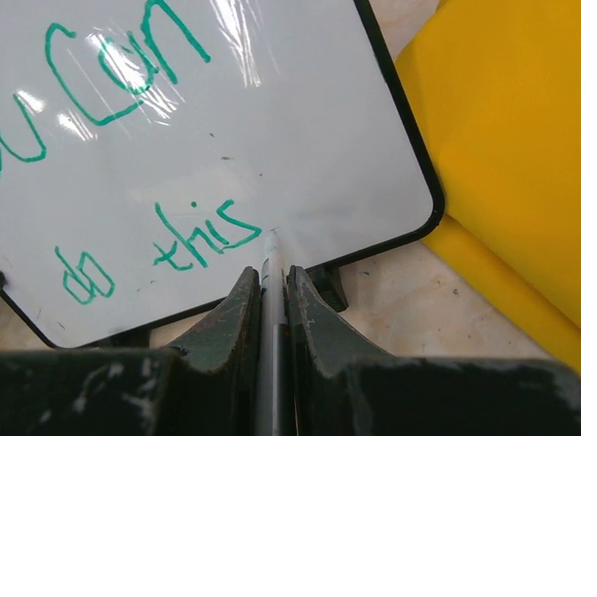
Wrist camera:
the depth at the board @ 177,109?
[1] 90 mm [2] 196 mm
[2] 196 mm
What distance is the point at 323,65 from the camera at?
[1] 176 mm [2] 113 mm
[1] 176 mm
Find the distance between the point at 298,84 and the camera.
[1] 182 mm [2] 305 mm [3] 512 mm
[1] 182 mm
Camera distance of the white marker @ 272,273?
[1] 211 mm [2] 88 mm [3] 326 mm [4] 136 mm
[4] 136 mm
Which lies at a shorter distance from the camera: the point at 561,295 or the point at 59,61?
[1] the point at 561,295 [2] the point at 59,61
[1] the point at 561,295
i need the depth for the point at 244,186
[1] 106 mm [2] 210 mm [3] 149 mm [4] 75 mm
[2] 210 mm
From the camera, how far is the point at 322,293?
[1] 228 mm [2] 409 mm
[1] 228 mm
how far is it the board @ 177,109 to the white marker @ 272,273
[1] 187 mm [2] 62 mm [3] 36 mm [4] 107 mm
[4] 107 mm
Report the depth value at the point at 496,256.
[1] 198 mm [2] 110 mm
[1] 198 mm
